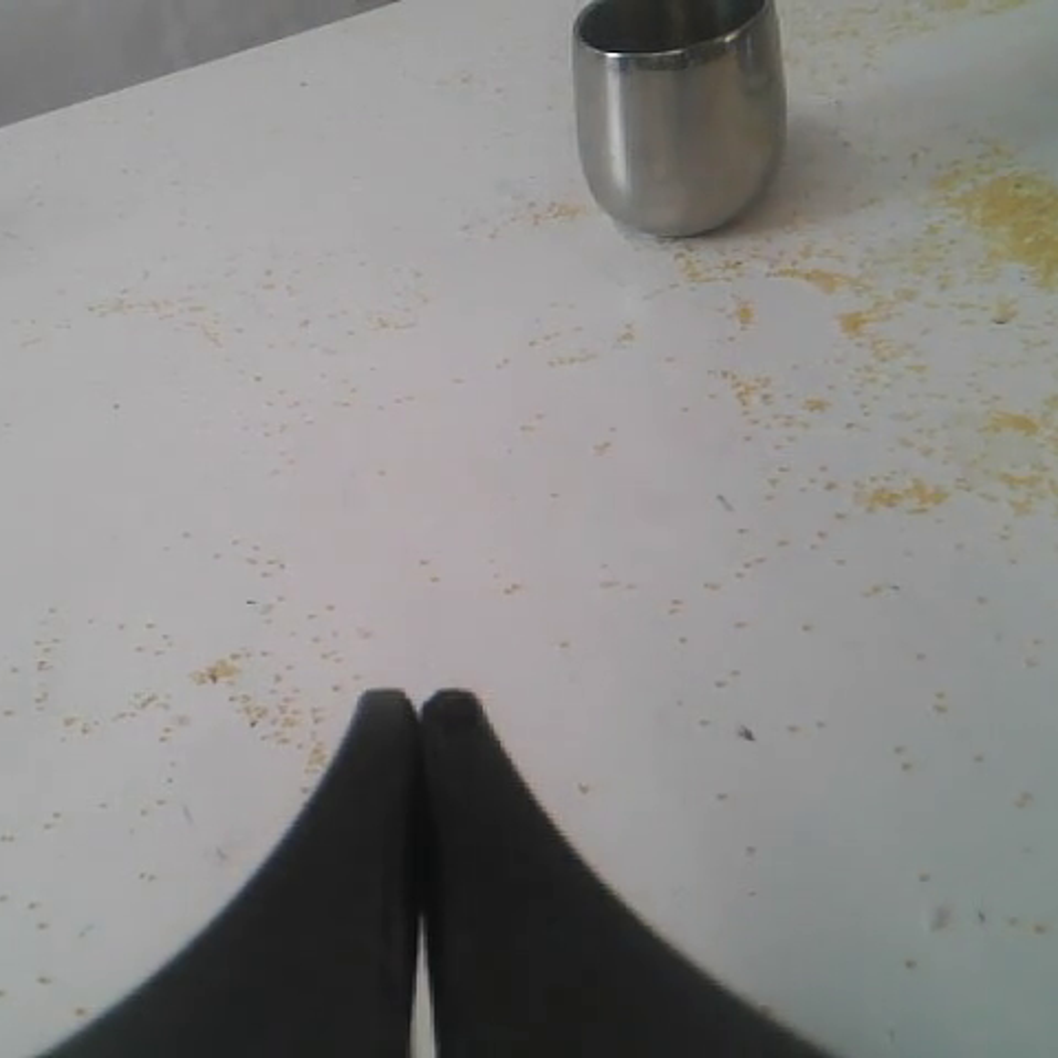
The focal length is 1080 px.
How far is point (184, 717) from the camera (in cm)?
29.8
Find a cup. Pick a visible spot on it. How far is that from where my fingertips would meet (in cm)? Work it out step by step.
Where the fingertips would meet: at (417, 769), depth ≈ 12.0 cm
Cup: at (682, 98), depth ≈ 36.0 cm
Forward = object depth − fingertip depth = 36.0 − 12.0 = 24.0 cm
Right of the fingertips ≈ 9.1 cm
Down from the fingertips ≈ -15.8 cm
Total distance = √(forward² + right² + down²) = √(24.0² + 9.1² + (-15.8)²) = 30.1 cm
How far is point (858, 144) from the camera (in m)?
0.424
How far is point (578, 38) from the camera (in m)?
0.374
